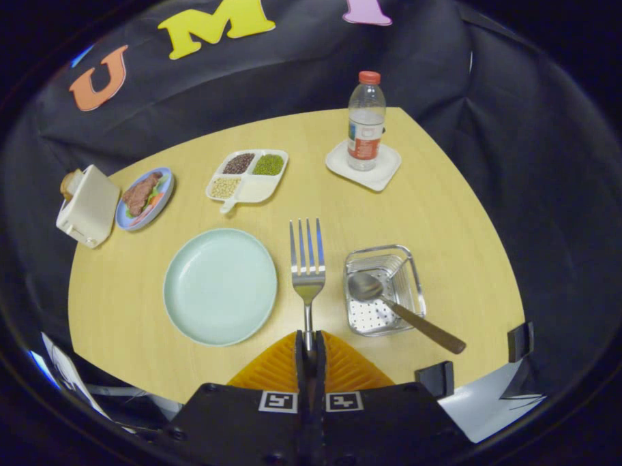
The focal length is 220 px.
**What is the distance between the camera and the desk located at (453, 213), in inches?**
approximately 14.3 in

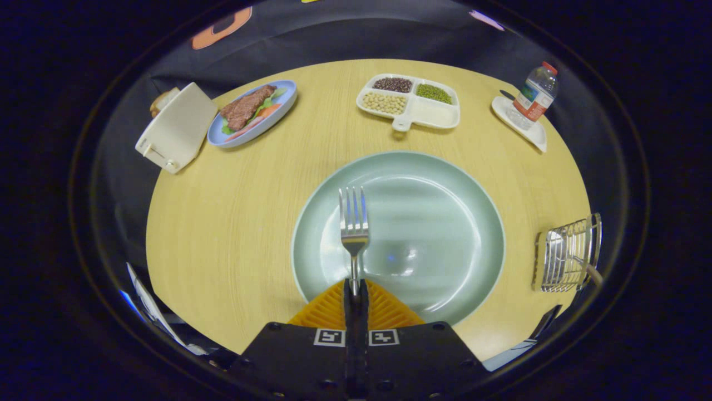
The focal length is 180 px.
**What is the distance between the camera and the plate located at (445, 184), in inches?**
approximately 7.1 in

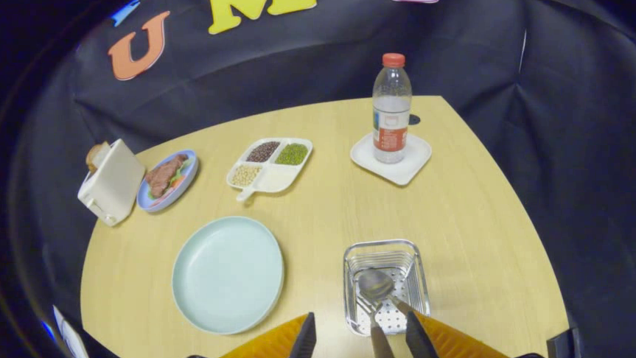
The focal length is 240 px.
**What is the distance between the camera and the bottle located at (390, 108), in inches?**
approximately 13.9 in

